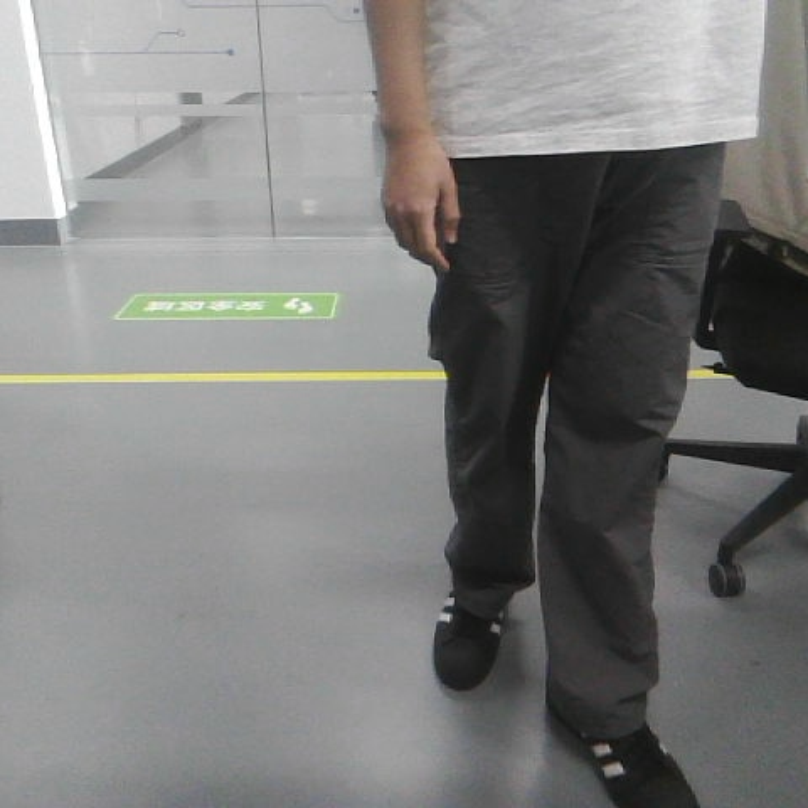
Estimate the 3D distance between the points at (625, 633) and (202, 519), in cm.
95.0
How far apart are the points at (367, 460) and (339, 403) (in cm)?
30.1
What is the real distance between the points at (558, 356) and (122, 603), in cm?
91.5
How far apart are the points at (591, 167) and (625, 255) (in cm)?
11.2
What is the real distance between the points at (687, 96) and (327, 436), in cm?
131.6
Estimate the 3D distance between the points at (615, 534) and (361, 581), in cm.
61.2
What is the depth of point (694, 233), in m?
0.934
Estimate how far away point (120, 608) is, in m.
1.472
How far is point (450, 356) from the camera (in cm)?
106.8
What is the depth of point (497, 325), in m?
0.994
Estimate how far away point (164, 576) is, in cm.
154.8
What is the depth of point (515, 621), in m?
1.433
